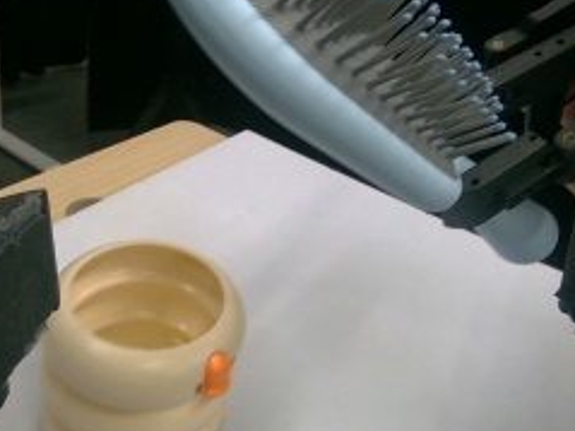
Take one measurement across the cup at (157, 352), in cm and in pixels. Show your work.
True size ≈ 9.0 cm
Edge pixels: (44, 352), (236, 352)
Size in pixels = 236 − 44 = 192 px
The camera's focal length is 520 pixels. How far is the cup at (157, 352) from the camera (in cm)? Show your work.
Depth = focal length × true size / size in pixels = 520 × 9.0 / 192 = 24.4 cm
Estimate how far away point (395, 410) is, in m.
0.356
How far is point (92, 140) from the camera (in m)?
1.909
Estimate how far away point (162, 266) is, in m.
0.303
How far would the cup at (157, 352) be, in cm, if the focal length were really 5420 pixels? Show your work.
Depth = focal length × true size / size in pixels = 5420 × 9.0 / 192 = 254.1 cm
